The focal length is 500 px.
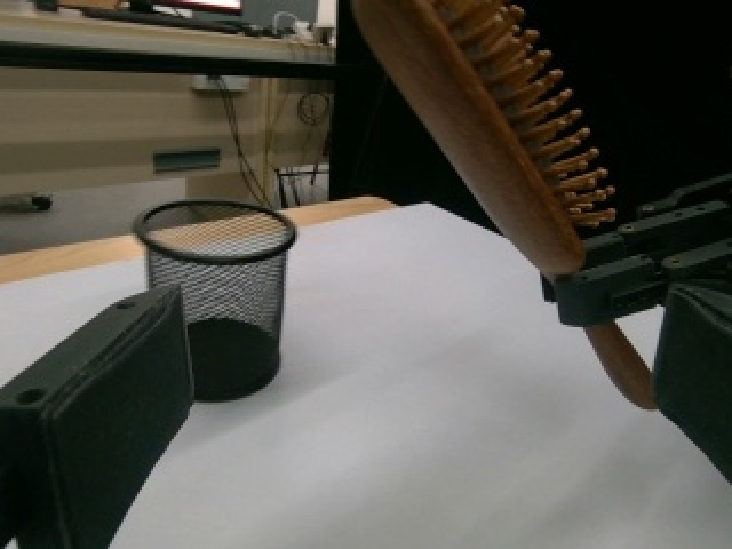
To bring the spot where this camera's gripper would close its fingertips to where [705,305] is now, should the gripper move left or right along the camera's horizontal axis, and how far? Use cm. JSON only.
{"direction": "right", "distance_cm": 4.6}

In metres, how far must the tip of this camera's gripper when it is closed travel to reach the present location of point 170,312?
0.052

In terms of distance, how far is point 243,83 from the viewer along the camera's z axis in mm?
1519

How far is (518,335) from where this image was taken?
41.1 centimetres

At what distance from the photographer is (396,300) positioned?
1.431 ft

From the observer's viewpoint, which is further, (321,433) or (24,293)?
(24,293)

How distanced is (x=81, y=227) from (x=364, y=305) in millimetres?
1738

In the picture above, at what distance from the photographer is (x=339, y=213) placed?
2.153 ft

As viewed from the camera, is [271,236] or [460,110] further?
[271,236]

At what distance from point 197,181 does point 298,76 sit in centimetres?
72.9

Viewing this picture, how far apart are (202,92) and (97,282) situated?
4.017 feet

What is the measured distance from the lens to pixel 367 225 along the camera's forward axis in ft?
1.918

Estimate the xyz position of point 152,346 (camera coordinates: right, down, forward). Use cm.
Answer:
(-3.4, 1.2, 7.9)

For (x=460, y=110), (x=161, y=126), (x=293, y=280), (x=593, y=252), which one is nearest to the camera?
(x=460, y=110)

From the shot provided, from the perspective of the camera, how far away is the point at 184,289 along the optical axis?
0.862ft

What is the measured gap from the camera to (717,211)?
22.4cm

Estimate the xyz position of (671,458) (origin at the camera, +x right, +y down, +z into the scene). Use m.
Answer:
(0.188, 0.113, 0.303)

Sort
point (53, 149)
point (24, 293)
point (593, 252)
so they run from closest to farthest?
1. point (593, 252)
2. point (24, 293)
3. point (53, 149)

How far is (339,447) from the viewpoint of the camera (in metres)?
0.278

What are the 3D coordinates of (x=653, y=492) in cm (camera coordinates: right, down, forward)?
(16.1, 12.3, 27.6)

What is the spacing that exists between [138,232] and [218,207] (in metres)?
0.067

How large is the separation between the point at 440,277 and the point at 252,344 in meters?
0.243

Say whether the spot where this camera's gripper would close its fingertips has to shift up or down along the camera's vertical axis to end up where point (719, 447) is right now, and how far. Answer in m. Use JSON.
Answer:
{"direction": "down", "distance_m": 0.020}

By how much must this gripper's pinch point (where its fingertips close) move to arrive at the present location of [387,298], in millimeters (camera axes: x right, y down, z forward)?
(9, 14, 323)

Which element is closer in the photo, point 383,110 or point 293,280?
point 293,280

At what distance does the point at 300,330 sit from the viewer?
0.376 metres

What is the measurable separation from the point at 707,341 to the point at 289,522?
20.7 cm
